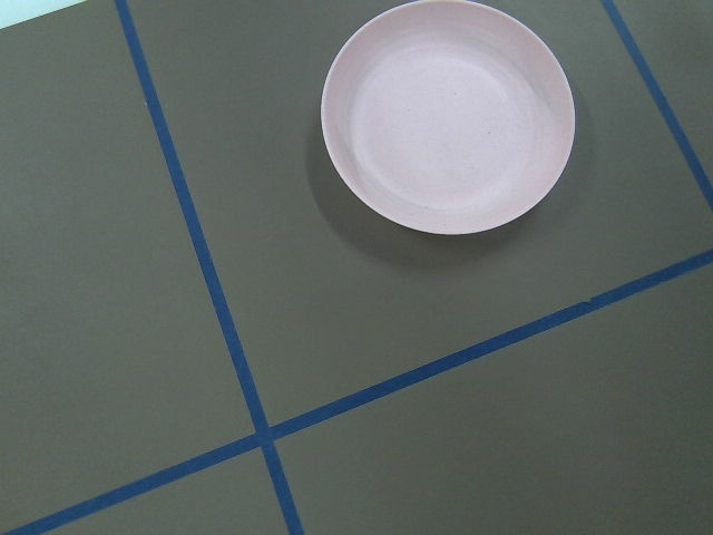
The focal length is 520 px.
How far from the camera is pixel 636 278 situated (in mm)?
414

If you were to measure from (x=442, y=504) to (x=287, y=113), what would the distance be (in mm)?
332

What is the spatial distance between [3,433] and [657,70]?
23.88 inches

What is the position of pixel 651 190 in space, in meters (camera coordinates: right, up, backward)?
(0.244, 0.066, -0.427)

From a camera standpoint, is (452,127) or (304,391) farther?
(452,127)

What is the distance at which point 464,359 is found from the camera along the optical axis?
400mm

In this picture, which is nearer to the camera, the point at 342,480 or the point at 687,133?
the point at 342,480

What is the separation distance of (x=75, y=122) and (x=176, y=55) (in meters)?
0.10

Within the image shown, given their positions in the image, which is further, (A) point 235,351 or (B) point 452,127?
(B) point 452,127

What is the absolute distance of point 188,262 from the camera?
41.1 centimetres

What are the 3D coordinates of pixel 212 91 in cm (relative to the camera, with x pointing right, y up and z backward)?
(-12.2, 15.1, -43.8)

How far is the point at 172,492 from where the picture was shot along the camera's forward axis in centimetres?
38.0

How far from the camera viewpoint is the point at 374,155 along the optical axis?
0.43 m

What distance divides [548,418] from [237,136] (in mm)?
334

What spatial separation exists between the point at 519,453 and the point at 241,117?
34.7 cm

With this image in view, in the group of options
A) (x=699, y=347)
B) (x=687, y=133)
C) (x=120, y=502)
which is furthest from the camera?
(x=687, y=133)

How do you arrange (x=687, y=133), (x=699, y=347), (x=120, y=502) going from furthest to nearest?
1. (x=687, y=133)
2. (x=699, y=347)
3. (x=120, y=502)

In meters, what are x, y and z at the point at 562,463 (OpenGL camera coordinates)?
(0.154, -0.145, -0.387)

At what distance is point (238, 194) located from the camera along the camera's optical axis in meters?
0.42

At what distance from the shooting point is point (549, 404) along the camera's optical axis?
15.55 inches

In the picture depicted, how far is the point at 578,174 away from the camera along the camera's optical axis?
429mm

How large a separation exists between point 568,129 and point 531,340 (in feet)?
0.56

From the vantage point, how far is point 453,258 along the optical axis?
1.361 ft
